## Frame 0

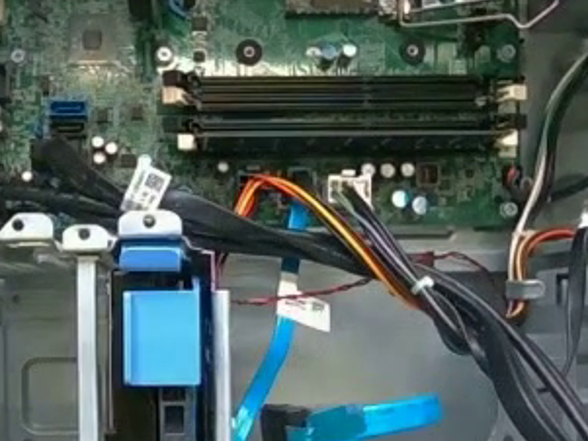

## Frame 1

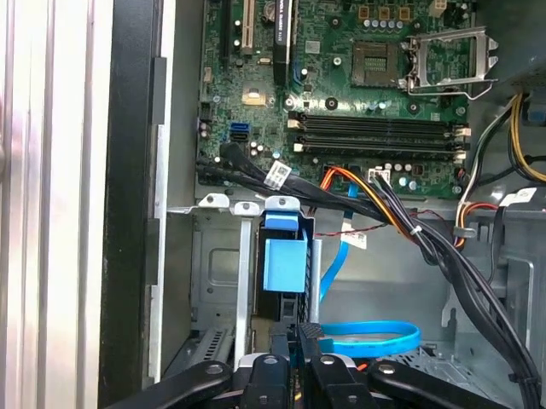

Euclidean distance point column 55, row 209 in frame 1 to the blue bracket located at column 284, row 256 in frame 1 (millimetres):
275
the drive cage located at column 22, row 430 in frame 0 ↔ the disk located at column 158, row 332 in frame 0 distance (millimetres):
177
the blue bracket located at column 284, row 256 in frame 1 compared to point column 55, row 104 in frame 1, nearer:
blue bracket located at column 284, row 256 in frame 1
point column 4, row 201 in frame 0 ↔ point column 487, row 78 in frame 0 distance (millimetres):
221
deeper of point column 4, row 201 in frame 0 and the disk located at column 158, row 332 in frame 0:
point column 4, row 201 in frame 0
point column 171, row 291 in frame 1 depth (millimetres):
253
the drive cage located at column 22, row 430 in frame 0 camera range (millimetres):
344
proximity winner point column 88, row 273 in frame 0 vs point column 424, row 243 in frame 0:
point column 88, row 273 in frame 0
